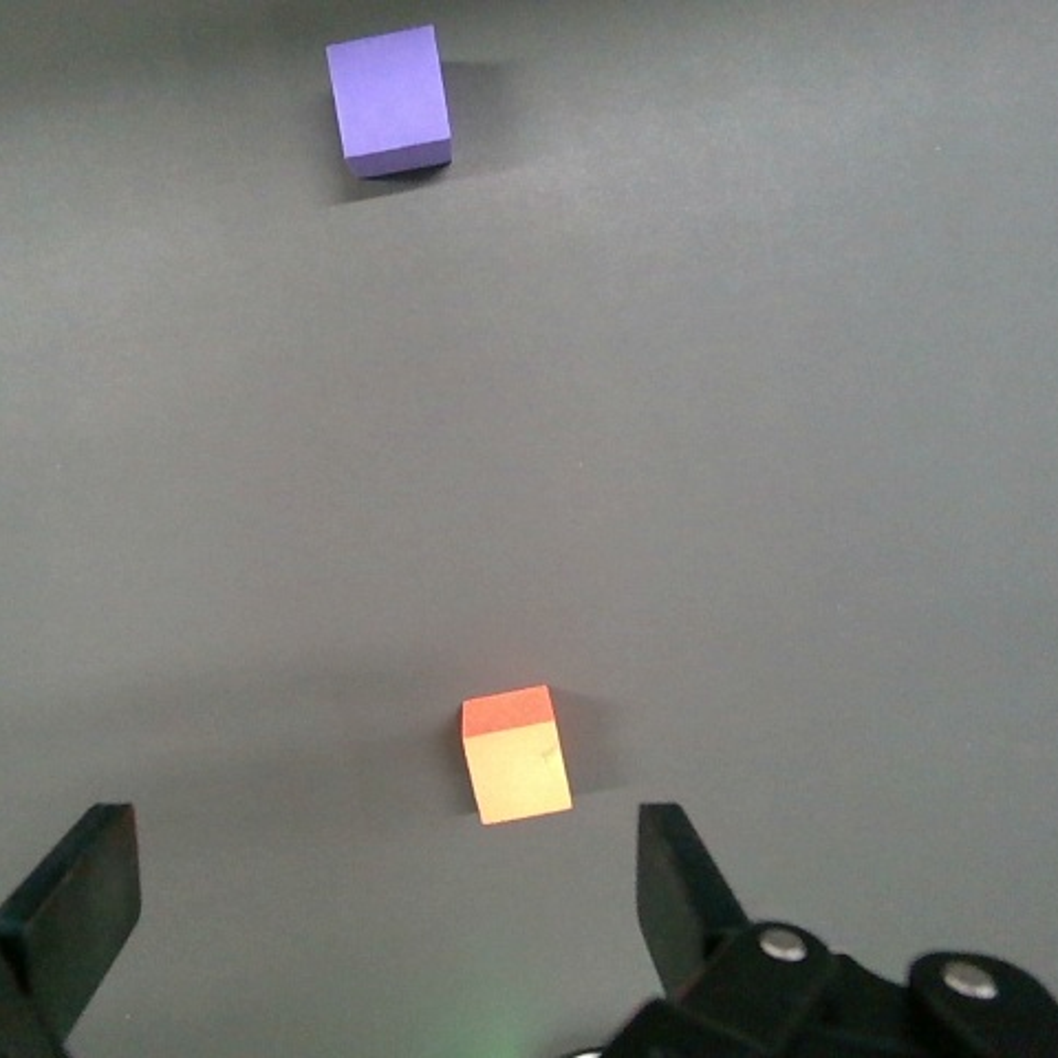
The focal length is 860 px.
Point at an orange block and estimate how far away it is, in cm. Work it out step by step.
Location: (514, 752)
Edge pixels: (501, 692), (526, 819)
Apparent size = sqrt((526 - 501)**2 + (819 - 692)**2) = 129 px
True size ~ 8.6 cm
Depth = focal length * true size / apparent size = 860 * 8.6 / 129 = 57.3 cm
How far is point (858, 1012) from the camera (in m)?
0.099
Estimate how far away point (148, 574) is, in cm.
59.7
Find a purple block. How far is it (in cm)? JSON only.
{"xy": [391, 98], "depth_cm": 47.5}
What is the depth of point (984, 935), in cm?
62.8
